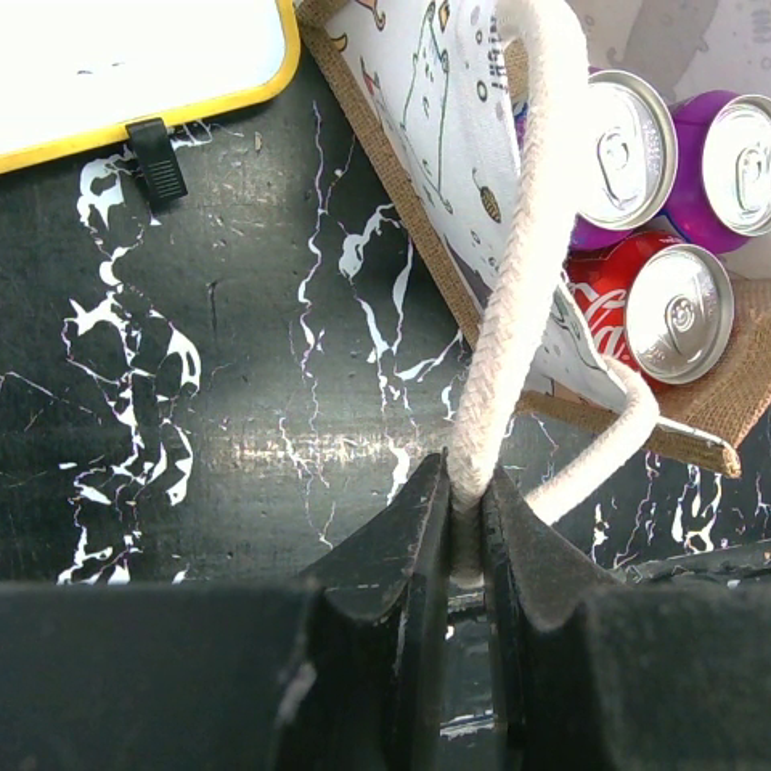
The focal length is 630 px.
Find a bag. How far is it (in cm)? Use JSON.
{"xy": [423, 73], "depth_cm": 19.3}
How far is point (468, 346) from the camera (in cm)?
33.1
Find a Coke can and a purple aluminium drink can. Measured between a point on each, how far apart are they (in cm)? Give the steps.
Coke can: pixel (654, 296), depth ≈ 23.4 cm
Purple aluminium drink can: pixel (736, 185), depth ≈ 24.2 cm
Difference across the image ≈ 5.6 cm
Depth difference = 24.2 - 23.4 = 0.8 cm
Straight-line distance = √(difference across the image² + depth difference²) = √(5.6² + 0.8²) = 5.7 cm
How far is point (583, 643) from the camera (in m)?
0.03
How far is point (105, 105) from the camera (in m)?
0.22
